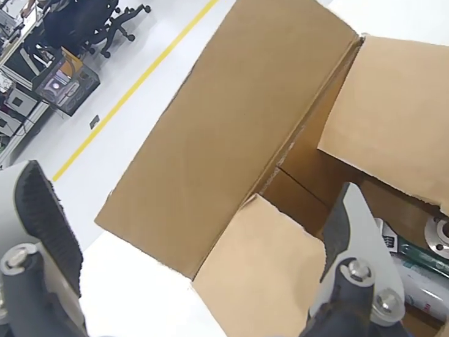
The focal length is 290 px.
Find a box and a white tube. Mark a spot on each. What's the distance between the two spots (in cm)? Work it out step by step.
Box: pixel (288, 107), depth ≈ 29.8 cm
White tube: pixel (429, 292), depth ≈ 29.4 cm
Difference across the image ≈ 24.5 cm
Depth difference = 29.8 - 29.4 = 0.4 cm
Straight-line distance = √(difference across the image² + depth difference²) = √(24.5² + 0.4²) = 24.5 cm
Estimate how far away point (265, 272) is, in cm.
25.9
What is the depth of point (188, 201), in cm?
30.8
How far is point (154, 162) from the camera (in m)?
0.303
